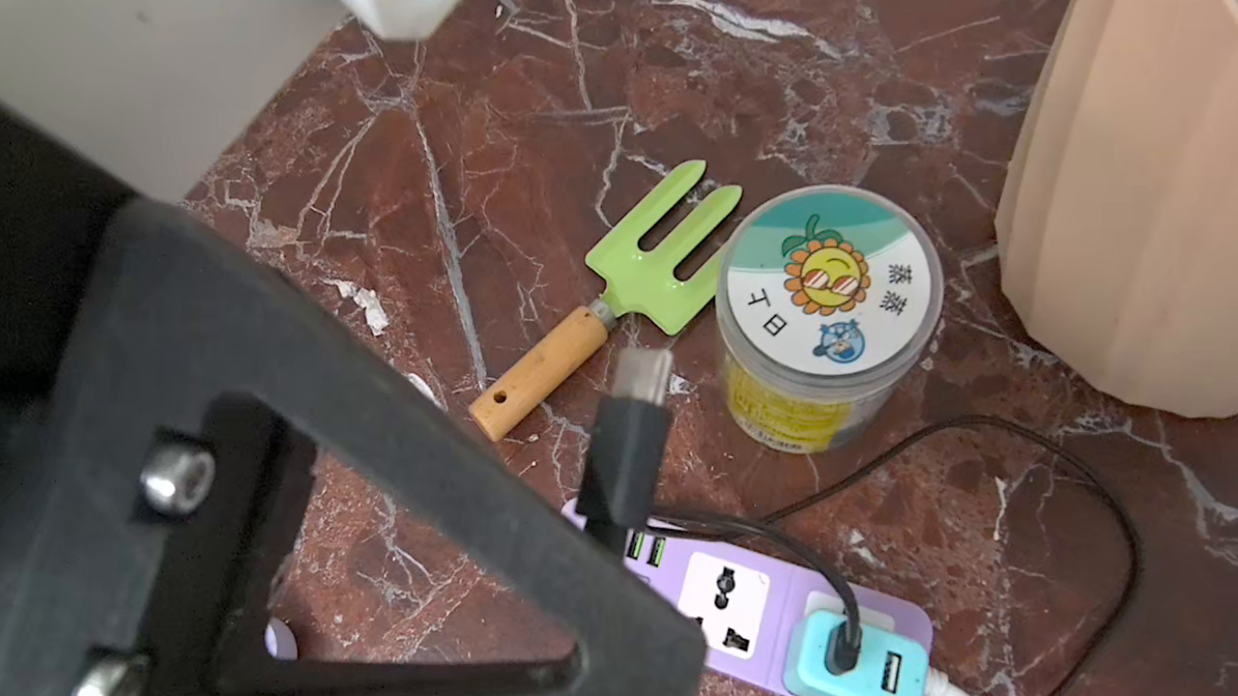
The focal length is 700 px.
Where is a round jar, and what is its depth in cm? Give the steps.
Pixel: (828, 294)
Opposite edges: (726, 245), (900, 380)
Span in pixels = sqrt((900 - 726)^2 + (380 - 245)^2) = 220 px
True span: about 8.2 cm
Distance = focal length * true span / span in pixels = 700 * 8.2 / 220 = 26.1 cm
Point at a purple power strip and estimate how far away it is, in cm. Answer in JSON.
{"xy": [697, 571], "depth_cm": 30.2}
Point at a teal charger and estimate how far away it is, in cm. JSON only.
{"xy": [876, 692], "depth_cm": 23.4}
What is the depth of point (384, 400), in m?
0.077
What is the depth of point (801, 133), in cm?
39.7
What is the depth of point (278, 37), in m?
0.100
